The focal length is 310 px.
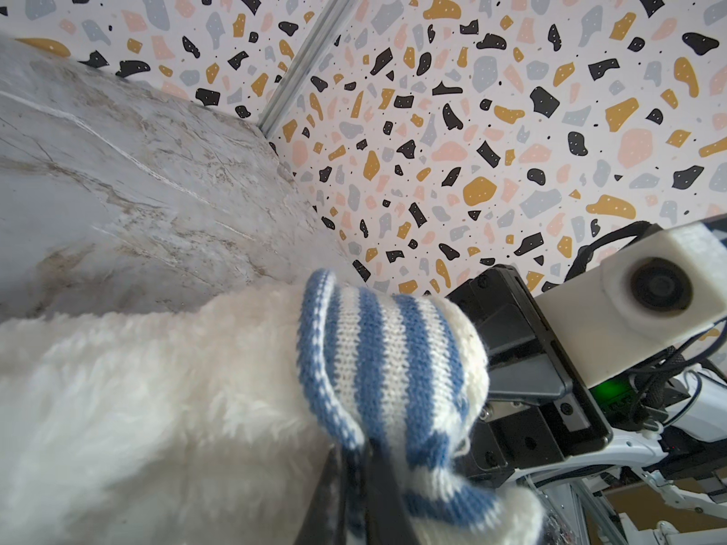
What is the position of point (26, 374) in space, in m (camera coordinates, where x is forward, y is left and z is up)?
(0.071, 0.082, -0.023)

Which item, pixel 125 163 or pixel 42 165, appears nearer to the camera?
pixel 42 165

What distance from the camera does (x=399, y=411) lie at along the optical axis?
84 millimetres

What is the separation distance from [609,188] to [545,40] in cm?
28.9

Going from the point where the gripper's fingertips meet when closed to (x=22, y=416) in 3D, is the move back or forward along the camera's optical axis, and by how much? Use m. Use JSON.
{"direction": "back", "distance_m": 0.024}

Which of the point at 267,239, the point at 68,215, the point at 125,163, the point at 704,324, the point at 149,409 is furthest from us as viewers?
the point at 267,239

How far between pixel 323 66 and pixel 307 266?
0.489 meters

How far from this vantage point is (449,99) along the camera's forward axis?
2.232ft

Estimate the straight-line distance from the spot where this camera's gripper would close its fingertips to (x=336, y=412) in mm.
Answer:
20

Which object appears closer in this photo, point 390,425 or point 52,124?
point 390,425

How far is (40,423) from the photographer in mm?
68

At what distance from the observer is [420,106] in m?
0.701

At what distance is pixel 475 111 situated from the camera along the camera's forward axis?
2.190 feet

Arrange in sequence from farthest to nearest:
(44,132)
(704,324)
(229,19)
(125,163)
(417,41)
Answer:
(417,41)
(229,19)
(125,163)
(44,132)
(704,324)

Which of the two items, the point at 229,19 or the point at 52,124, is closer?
the point at 52,124

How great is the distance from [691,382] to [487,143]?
20.32 inches

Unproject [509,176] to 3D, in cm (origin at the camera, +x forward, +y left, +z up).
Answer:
(66.1, -30.5, 18.5)

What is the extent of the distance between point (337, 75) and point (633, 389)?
782 millimetres

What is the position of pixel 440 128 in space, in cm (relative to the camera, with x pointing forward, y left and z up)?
(69.4, -16.8, 29.4)

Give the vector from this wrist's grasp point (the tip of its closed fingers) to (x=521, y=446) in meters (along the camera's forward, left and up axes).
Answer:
(0.078, -0.091, -0.036)

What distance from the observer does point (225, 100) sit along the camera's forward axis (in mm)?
704

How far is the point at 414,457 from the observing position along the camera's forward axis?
8.2 centimetres

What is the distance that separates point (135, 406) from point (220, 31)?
2.354 feet

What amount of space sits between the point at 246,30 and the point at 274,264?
1.502 feet

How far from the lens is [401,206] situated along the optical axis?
74.4 cm

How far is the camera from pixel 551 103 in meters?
0.622

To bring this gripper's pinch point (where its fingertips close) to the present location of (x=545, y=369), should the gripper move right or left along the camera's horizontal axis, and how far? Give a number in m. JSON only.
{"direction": "right", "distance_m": 0.093}
